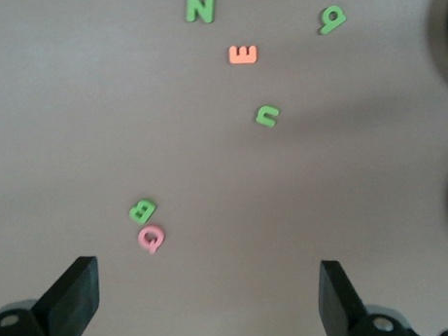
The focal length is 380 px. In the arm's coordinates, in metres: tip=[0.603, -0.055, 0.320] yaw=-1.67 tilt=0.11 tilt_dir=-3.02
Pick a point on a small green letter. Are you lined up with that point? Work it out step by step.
Small green letter: pixel (201, 9)
Going straight down, the gripper lands at: (219, 135)
Offset right in the image ~ -0.017 m
Offset up in the image ~ 0.153 m
Image right, in the arm's axes = (cos(yaw), sin(yaw)) = (cos(-1.67), sin(-1.67)) = (-0.099, -0.995)
Image up, in the arm's axes = (-sin(yaw), cos(yaw)) = (0.995, -0.099)
Move = offset right * image right + offset up * image up = -0.017 * (-0.099, -0.995) + 0.153 * (0.995, -0.099) = (0.154, 0.002) m
New position = tip + move = (0.603, -0.055) + (0.154, 0.002) = (0.757, -0.053) m
Length of the move = sqrt(0.154**2 + 0.002**2) = 0.154 m
Lined up (within 0.02 m)? 0.154 >= 0.02, so no
